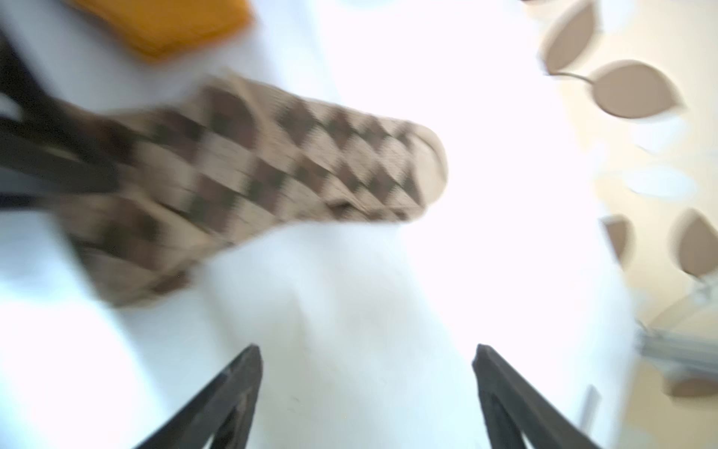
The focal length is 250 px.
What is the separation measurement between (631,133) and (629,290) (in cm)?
28.2

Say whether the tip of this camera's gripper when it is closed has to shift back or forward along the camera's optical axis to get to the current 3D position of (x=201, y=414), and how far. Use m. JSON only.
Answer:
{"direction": "back", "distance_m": 0.031}

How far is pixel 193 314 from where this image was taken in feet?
0.441

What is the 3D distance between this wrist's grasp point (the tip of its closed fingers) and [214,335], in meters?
0.093

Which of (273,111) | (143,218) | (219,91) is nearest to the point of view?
(143,218)

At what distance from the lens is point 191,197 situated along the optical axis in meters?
0.133

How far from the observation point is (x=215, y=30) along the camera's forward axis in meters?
0.156

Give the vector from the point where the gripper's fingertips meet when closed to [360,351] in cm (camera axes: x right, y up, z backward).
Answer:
(-0.4, -3.8, -8.4)

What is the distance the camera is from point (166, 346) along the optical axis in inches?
4.97

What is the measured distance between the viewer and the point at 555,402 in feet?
0.960

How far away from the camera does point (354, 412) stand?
6.64 inches

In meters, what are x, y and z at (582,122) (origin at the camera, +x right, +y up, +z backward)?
(0.381, 0.158, -0.446)

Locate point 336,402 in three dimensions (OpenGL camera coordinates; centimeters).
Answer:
(-2.1, -11.3, -16.4)

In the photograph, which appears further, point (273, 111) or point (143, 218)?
point (273, 111)

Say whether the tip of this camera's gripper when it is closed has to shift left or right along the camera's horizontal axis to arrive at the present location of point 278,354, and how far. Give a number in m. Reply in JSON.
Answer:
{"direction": "left", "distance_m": 0.052}

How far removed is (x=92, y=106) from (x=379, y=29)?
22.3 centimetres

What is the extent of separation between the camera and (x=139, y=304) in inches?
4.66

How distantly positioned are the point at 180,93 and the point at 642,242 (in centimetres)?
67.6

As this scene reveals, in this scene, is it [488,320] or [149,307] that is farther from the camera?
[488,320]

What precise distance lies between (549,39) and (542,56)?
0.92 inches

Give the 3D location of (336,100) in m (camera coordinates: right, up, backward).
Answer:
(-0.025, 0.089, -0.204)

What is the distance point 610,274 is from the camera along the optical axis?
44.5 centimetres

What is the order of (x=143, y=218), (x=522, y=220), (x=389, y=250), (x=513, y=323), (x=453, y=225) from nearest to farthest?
(x=143, y=218), (x=389, y=250), (x=453, y=225), (x=513, y=323), (x=522, y=220)

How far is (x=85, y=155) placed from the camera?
10.3 centimetres

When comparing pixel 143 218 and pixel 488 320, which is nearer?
pixel 143 218

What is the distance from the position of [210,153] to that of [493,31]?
419mm

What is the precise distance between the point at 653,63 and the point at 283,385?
0.596m
